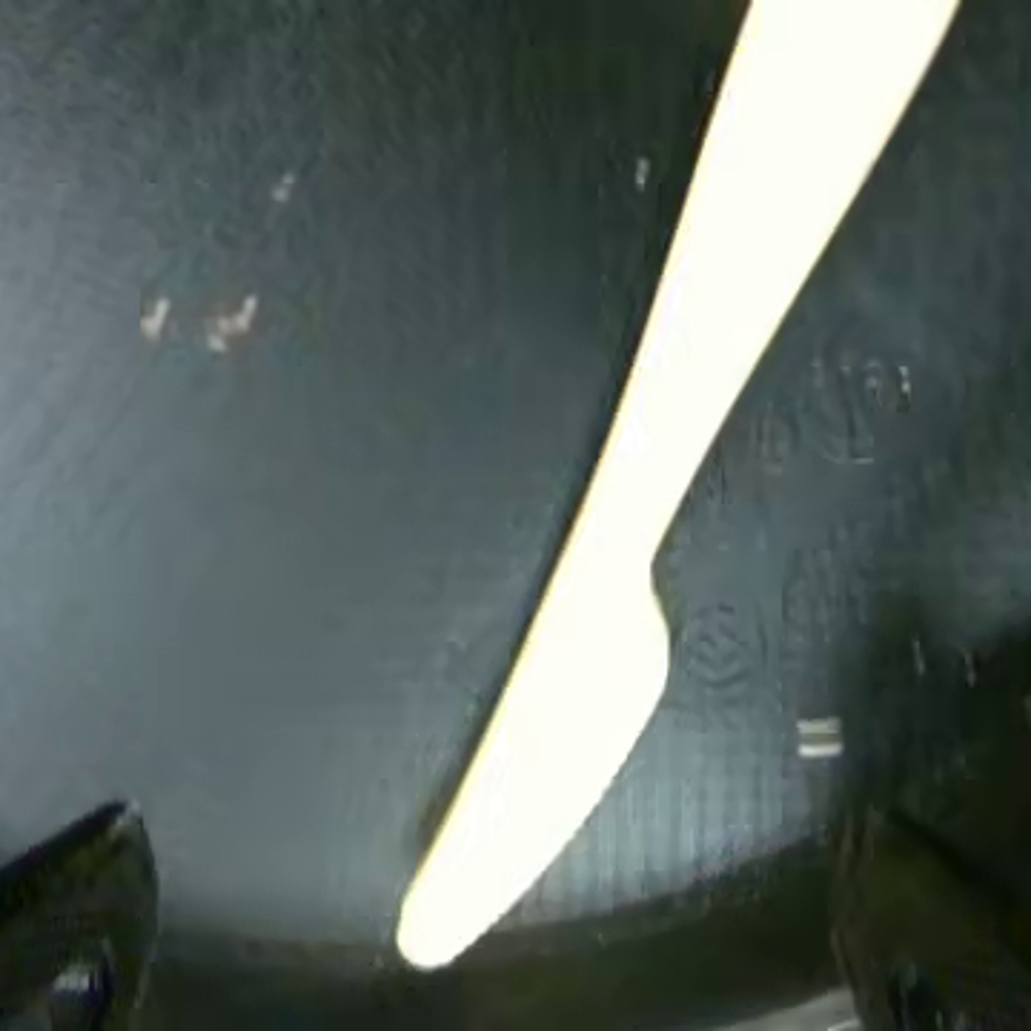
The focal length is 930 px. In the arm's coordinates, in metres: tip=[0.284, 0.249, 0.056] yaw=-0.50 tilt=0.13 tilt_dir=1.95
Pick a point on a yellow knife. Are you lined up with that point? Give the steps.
Yellow knife: at (680, 431)
Where the gripper would land: (539, 595)
Error right in the picture: about 0.022 m
Error up in the picture: about 0.029 m
Picture right, in the arm's axes = (cos(yaw), sin(yaw)) = (cos(-0.50), sin(-0.50)) = (0.878, -0.479)
Picture up, in the arm's axes = (-sin(yaw), cos(yaw)) = (0.479, 0.878)
Move = error right * picture right + error up * picture up = 0.022 * (0.878, -0.479) + 0.029 * (0.479, 0.878) = (0.033, 0.015) m
Target = tip + move = (0.284, 0.249) + (0.033, 0.015) = (0.317, 0.264) m
Length of the move = sqrt(0.033^2 + 0.015^2) = 0.036 m
Lined up (within 0.02 m)? 0.036 >= 0.02, so no
